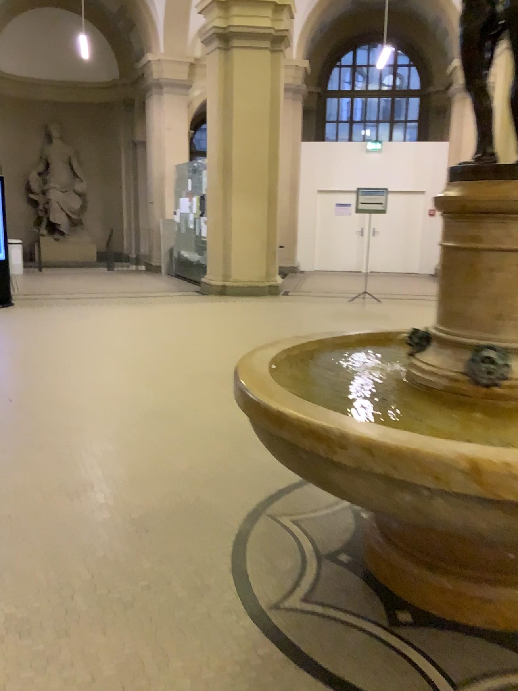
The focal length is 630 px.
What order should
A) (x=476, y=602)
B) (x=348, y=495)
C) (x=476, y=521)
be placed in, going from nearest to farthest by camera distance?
(x=476, y=521)
(x=348, y=495)
(x=476, y=602)

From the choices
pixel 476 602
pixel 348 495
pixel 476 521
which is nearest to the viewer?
pixel 476 521

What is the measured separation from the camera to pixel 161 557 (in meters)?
2.57

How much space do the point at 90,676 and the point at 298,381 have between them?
1256mm

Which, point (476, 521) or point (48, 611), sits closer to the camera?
point (476, 521)

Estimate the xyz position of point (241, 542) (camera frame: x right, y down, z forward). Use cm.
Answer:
(-7, 74, 239)

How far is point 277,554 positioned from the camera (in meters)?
2.61

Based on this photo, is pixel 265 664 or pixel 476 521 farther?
pixel 265 664

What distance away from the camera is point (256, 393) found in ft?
6.84

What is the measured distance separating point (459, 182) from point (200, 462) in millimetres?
2089

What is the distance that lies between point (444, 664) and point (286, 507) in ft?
3.80

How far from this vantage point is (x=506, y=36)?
208cm

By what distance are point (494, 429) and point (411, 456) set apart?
0.57 metres

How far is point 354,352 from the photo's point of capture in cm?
308

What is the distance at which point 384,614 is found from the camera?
2.25 metres

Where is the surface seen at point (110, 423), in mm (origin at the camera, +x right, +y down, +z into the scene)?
(-965, 508, 4119)

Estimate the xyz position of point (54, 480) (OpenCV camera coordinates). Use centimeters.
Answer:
(-106, 70, 328)

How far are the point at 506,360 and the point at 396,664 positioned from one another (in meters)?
1.04

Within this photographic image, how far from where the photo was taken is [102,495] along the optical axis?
312cm

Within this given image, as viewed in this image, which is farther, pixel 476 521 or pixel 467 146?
pixel 467 146

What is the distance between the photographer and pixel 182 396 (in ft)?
15.4

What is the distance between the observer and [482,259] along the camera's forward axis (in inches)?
86.1

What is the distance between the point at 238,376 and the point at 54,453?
1.79 m
